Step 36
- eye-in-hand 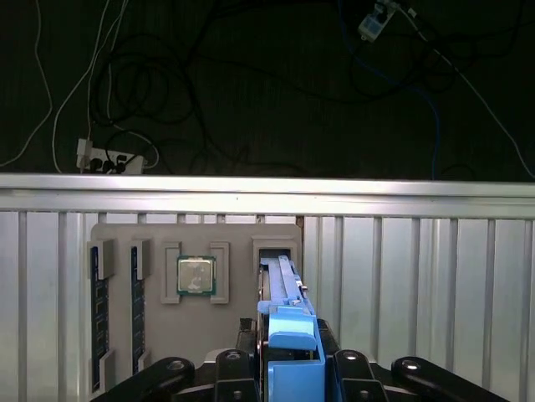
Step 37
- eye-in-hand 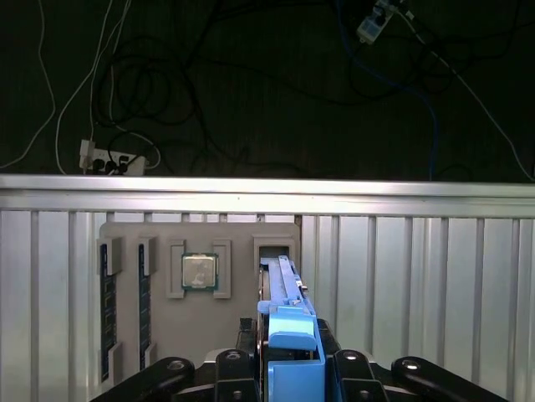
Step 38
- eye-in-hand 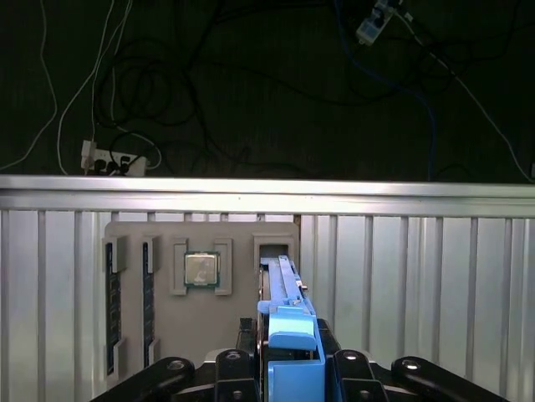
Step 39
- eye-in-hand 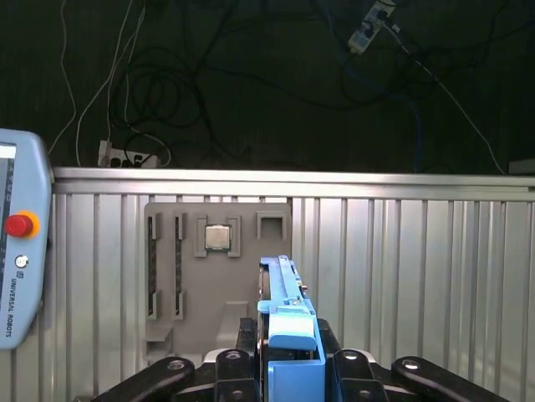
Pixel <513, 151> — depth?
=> That's 52.5 inches.
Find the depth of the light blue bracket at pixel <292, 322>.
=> Depth: 5.2 inches.
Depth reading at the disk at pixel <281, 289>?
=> Depth: 6.9 inches.
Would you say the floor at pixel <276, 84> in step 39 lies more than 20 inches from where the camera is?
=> Yes.
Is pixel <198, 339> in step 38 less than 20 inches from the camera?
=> Yes.
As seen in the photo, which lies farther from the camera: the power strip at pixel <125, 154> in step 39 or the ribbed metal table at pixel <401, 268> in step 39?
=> That would be the power strip.
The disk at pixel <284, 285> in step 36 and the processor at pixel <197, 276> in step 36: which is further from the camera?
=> The processor is more distant.
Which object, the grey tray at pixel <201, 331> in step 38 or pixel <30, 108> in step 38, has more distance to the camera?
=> Pixel <30, 108> in step 38, I'd say.
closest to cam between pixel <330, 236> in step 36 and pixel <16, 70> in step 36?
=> I'd say pixel <330, 236> in step 36.
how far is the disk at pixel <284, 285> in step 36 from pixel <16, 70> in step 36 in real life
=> 55.8 inches
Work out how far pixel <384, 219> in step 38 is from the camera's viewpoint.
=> Looks like 14.4 inches.
